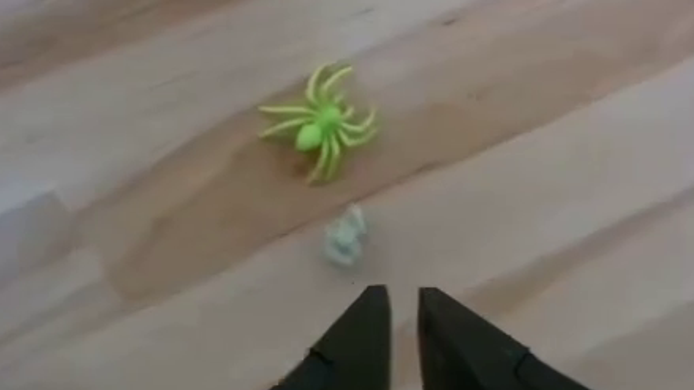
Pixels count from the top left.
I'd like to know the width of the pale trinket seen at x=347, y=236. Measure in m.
0.013m.
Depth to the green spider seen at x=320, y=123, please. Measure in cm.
14.7cm.
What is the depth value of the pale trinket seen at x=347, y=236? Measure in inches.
6.3in.
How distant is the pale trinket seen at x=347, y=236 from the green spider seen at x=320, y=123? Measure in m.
0.036m.
